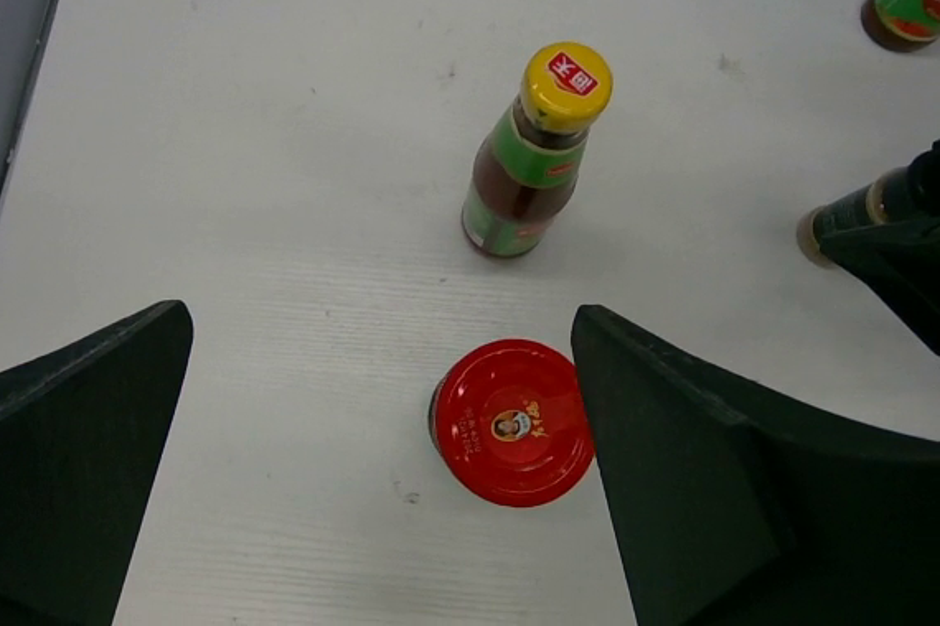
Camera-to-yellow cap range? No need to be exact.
Around 23 centimetres.
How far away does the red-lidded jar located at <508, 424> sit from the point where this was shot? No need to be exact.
Close to 25 centimetres.
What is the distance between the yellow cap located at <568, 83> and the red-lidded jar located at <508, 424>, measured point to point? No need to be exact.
13 centimetres
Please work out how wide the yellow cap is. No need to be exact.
Just about 3 centimetres.
